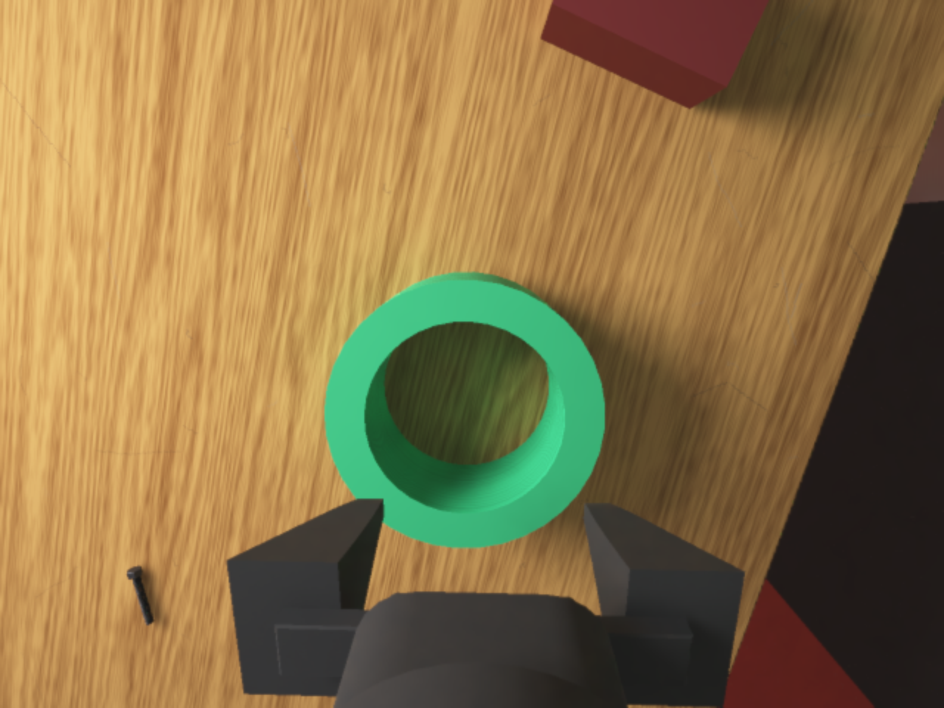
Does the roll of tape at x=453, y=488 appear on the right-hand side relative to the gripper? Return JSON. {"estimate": false}
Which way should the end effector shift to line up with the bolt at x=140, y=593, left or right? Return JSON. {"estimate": "left"}
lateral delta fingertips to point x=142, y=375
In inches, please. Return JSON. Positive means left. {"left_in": 6.2}
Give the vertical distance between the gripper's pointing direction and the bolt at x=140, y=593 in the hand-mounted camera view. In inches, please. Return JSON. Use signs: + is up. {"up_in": -3.8}
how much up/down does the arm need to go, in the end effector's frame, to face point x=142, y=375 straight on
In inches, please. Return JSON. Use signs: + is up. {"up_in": 0.5}
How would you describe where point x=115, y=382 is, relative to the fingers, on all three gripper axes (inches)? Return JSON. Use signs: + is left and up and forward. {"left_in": 6.7, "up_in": 0.3, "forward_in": 3.5}
